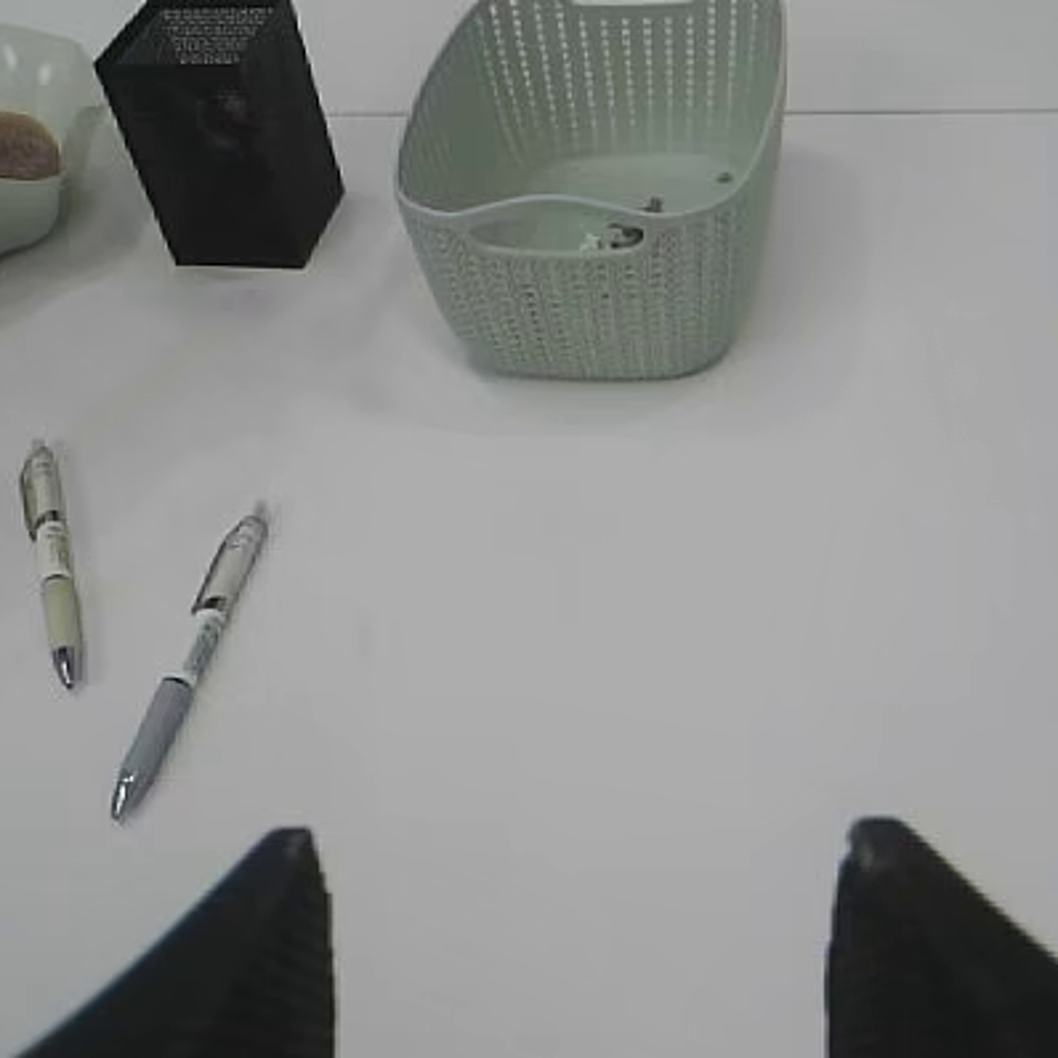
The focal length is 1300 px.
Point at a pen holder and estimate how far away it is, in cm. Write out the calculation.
Position in the image: (211, 81)
Endpoints: (133, 159), (320, 107)
Size in the image = √((320 − 133)² + (159 − 107)²) = 194 px
Physical size ≈ 9.4 cm
Distance = focal length × physical size ÷ size in the image = 1300 × 9.4 ÷ 194 = 63.0 cm
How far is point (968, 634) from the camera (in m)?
0.461
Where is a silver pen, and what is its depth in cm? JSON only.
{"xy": [227, 572], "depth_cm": 51.2}
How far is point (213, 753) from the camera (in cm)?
46.7
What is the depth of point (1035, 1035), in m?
0.082
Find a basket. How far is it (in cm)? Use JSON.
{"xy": [588, 158], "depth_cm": 69.1}
